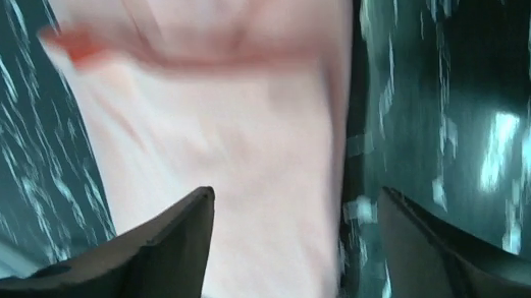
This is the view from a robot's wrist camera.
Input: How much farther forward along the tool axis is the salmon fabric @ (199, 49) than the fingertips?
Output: 3.9 inches
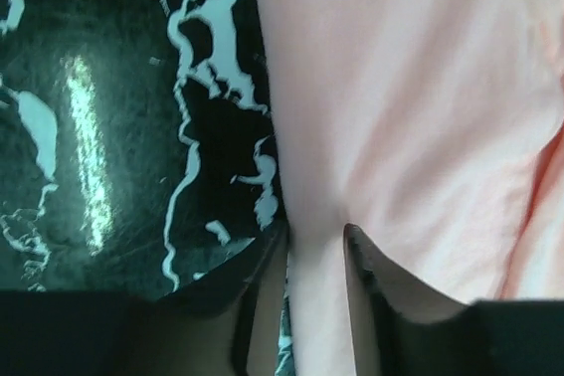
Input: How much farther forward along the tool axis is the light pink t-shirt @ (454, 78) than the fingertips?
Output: 1.6 inches
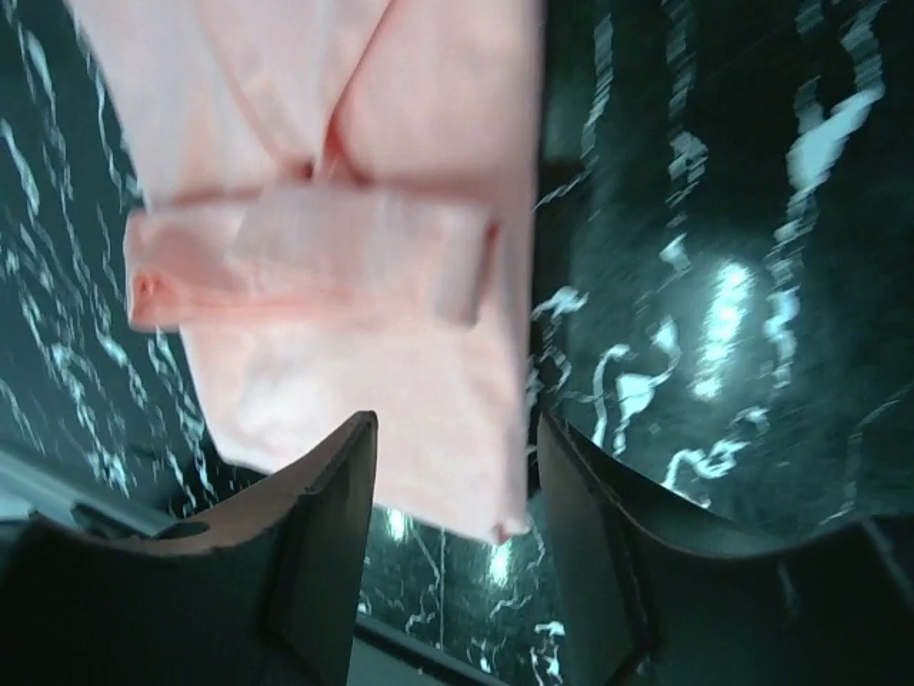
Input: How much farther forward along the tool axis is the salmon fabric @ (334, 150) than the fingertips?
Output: 4.9 inches
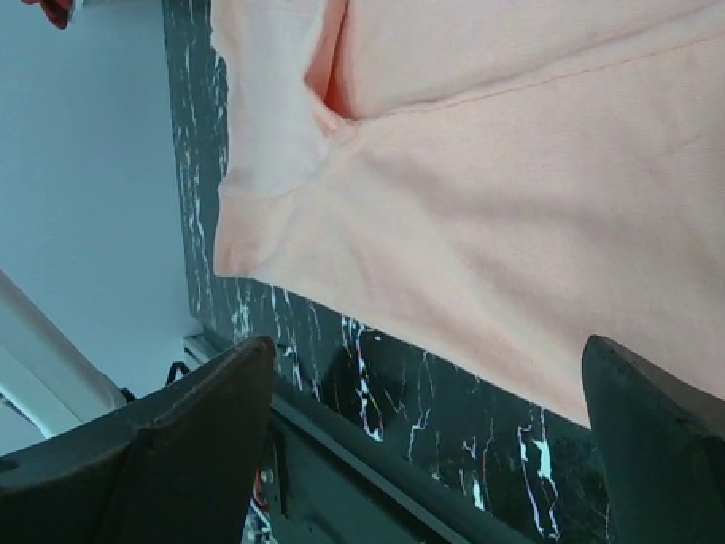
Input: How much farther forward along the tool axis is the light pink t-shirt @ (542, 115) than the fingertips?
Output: 4.0 inches
